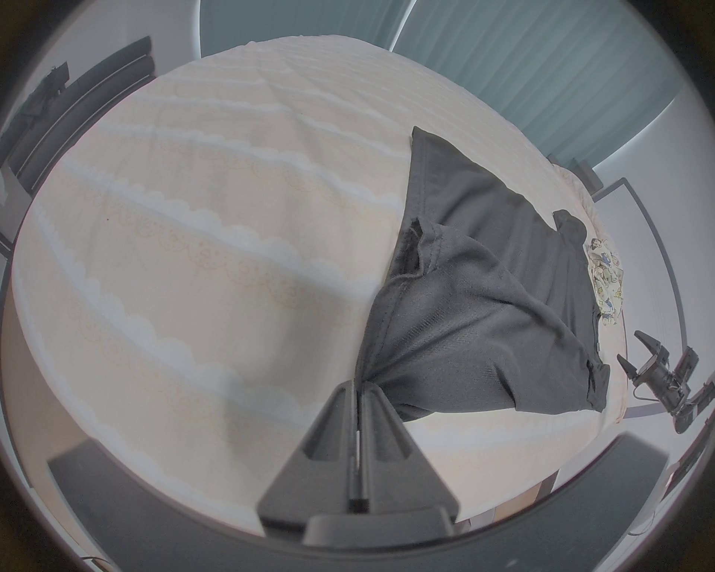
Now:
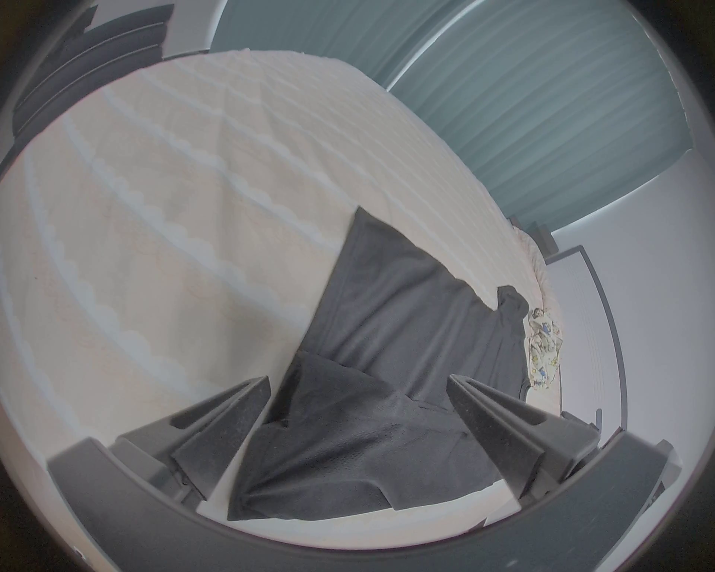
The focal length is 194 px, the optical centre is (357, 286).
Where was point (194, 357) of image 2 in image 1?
[304, 238]
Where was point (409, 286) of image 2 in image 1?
[477, 191]
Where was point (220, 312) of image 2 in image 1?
[323, 200]
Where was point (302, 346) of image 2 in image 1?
[404, 227]
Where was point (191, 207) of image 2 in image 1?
[272, 135]
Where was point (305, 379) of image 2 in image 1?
[416, 248]
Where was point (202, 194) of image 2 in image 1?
[278, 127]
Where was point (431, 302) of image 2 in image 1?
[499, 207]
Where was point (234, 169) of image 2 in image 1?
[298, 111]
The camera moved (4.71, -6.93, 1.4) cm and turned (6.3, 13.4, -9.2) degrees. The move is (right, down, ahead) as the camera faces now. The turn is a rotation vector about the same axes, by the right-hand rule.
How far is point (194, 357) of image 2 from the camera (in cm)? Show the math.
Match in image 1: (304, 238)
Lens distortion: too large to triangulate
Depth ≈ 9.5 cm
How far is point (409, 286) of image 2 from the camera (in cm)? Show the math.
Match in image 1: (477, 191)
Lens distortion: too large to triangulate
Depth ≈ 21.9 cm
